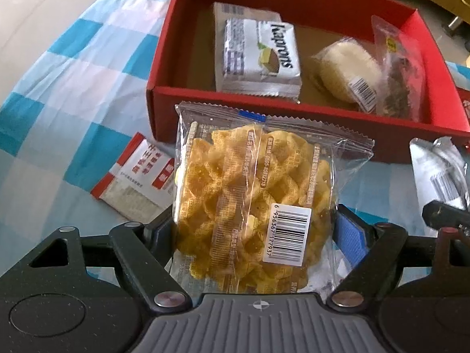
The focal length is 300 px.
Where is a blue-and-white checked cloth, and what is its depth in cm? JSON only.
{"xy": [74, 112], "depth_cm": 23.0}
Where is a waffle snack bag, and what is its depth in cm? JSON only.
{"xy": [260, 181], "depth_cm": 12.4}
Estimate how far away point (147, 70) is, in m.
0.266
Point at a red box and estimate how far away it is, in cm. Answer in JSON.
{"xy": [327, 10], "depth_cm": 33.0}
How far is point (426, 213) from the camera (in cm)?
17.6
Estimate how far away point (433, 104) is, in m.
0.296
